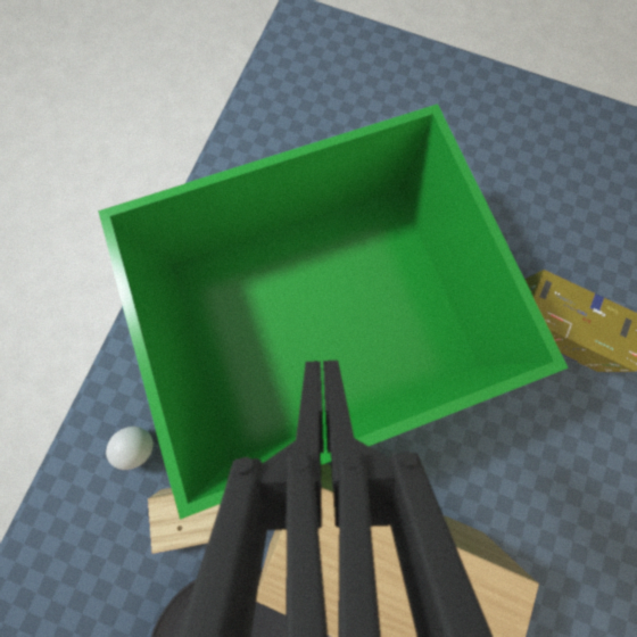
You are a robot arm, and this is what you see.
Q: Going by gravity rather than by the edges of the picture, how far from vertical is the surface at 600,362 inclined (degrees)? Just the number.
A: 0
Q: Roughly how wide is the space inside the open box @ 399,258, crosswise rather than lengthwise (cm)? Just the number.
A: 22
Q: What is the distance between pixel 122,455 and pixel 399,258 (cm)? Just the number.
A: 35
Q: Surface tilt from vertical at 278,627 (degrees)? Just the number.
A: 90
